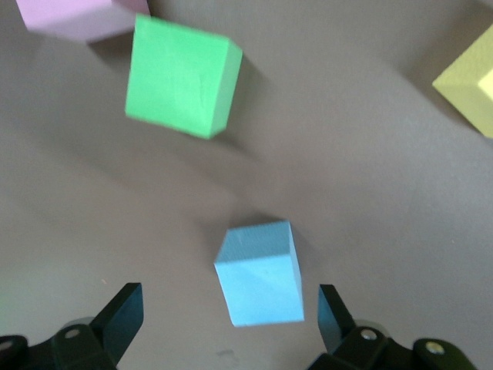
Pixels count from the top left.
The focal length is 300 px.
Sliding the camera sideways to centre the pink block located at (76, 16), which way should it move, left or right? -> left
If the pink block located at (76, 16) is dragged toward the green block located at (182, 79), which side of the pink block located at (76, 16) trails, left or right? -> left
